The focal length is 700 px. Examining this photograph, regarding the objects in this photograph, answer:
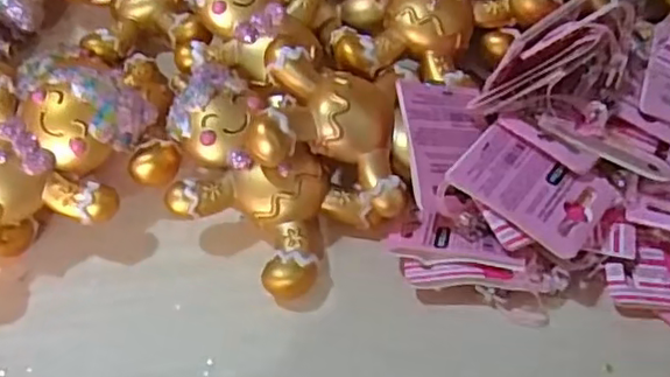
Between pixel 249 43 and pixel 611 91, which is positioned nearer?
pixel 611 91

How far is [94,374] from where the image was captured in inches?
11.92

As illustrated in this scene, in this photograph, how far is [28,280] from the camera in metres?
0.332

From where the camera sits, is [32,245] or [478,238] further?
[32,245]

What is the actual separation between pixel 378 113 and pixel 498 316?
0.345 ft

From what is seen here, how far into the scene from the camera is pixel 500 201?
0.967ft

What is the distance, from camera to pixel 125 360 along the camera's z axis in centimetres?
30.7

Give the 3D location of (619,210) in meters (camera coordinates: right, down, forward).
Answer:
(0.125, 0.010, 0.309)

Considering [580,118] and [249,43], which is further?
[249,43]

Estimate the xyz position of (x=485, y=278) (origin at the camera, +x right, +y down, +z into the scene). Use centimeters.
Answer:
(6.4, 3.8, 29.9)

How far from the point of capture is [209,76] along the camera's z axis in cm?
33.8

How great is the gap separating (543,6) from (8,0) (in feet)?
1.011

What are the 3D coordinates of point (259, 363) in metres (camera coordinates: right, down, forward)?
(-0.032, 0.075, 0.299)

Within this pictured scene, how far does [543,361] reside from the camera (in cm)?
29.4

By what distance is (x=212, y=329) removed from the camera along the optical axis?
0.311m

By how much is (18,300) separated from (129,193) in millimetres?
73

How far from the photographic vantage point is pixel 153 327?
0.315m

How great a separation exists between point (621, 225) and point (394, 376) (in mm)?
120

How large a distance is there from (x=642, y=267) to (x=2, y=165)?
286mm

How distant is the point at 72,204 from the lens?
31.5cm

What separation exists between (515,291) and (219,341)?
131 millimetres
